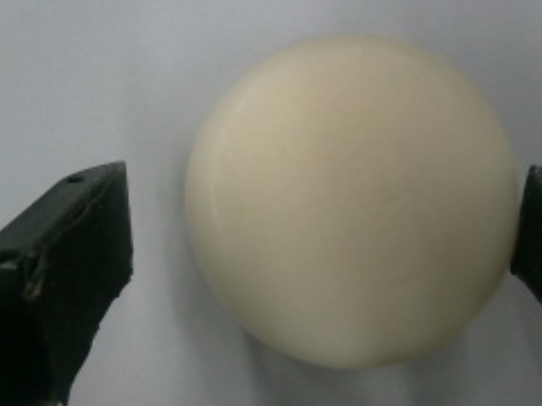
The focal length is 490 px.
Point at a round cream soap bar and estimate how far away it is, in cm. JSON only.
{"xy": [355, 197], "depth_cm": 8.9}
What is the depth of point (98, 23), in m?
0.128
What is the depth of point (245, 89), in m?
0.093
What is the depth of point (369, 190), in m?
0.089
